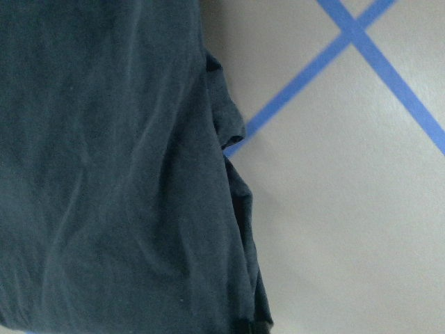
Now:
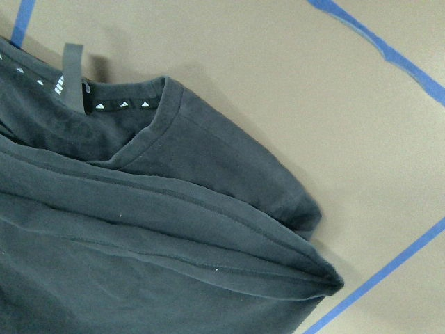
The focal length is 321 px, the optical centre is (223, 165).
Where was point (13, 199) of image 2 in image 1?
out of view
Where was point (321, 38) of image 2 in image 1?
out of view
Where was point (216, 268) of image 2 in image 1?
out of view
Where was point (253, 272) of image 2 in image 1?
out of view
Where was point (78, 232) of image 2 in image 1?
out of view
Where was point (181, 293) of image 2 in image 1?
out of view
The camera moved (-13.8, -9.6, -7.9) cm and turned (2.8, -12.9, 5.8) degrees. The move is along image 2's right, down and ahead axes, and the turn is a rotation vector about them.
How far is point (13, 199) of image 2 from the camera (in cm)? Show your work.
Same point in image 1: out of view, so can't triangulate
Estimated depth: about 28.9 cm
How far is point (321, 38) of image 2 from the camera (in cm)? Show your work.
Same point in image 1: out of view, so can't triangulate
Estimated depth: about 23.8 cm
